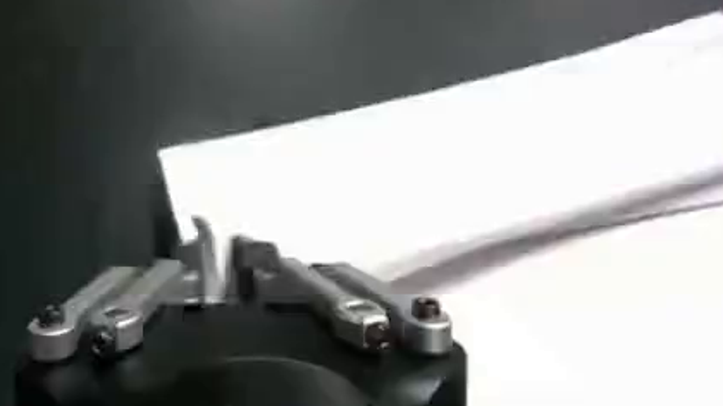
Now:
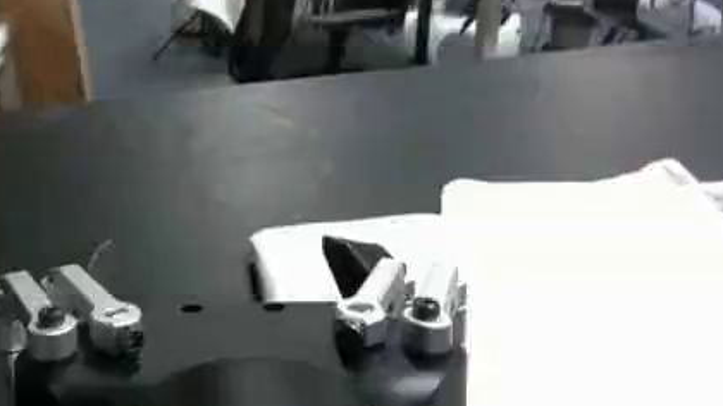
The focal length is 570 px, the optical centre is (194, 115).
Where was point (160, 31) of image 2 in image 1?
out of view
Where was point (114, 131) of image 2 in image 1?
out of view
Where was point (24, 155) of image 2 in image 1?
out of view
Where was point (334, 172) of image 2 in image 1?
out of view
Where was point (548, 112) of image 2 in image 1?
out of view
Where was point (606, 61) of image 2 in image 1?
out of view
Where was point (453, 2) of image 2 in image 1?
out of view
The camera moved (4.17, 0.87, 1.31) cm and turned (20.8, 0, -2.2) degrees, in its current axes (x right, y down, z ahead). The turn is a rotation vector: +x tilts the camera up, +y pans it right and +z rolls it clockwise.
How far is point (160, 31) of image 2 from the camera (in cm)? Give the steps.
Same point in image 1: out of view, so can't triangulate
Depth by eye ~ 408.4 cm
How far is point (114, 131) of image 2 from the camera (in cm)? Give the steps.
Same point in image 1: out of view, so can't triangulate
Depth by eye ~ 54.7 cm
